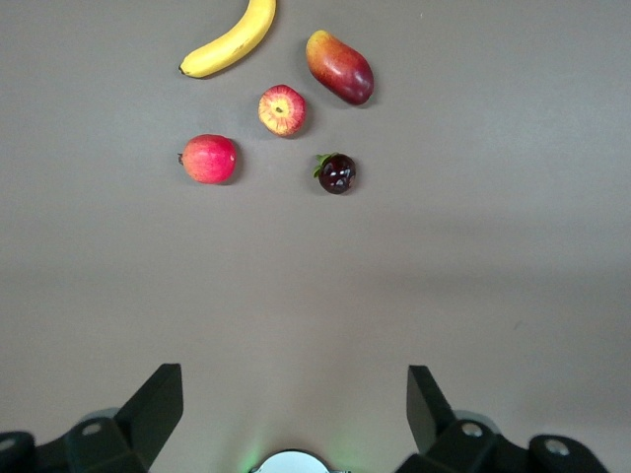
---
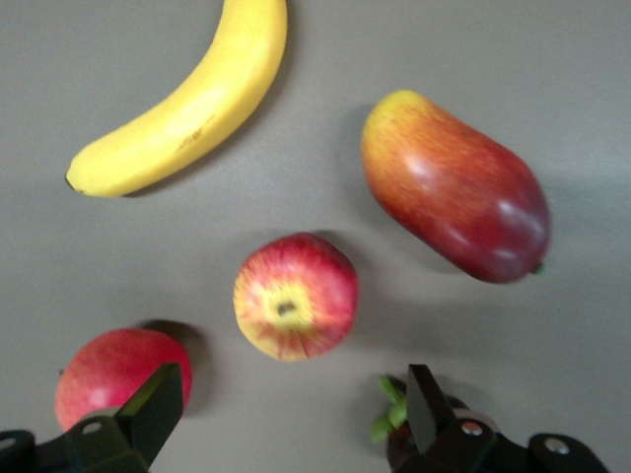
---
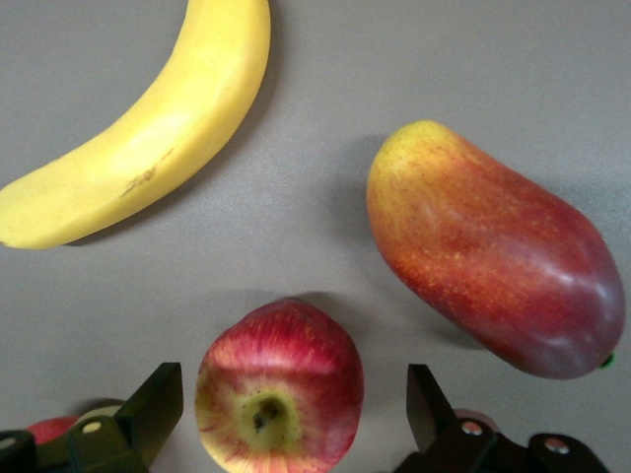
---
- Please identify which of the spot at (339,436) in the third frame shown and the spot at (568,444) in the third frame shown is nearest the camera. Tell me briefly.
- Should be the spot at (568,444) in the third frame shown.
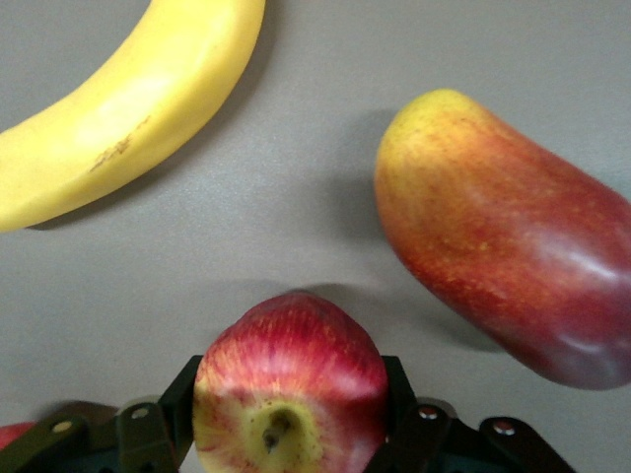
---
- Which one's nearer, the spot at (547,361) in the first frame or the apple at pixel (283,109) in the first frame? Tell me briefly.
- Closer: the apple at pixel (283,109) in the first frame
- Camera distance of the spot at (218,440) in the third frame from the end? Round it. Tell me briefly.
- That's 29 centimetres.
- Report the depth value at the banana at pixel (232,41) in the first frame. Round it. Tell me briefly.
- I'd say 56 centimetres.
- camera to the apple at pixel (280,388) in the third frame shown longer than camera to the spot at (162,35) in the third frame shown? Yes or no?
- No.
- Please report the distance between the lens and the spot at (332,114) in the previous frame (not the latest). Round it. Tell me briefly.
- It's roughly 19 centimetres from the lens.
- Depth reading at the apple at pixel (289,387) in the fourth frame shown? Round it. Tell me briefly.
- Its depth is about 12 centimetres.
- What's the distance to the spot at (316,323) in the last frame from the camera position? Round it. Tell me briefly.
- It's 13 centimetres away.
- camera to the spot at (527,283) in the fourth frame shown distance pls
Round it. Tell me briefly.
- Approximately 11 centimetres.
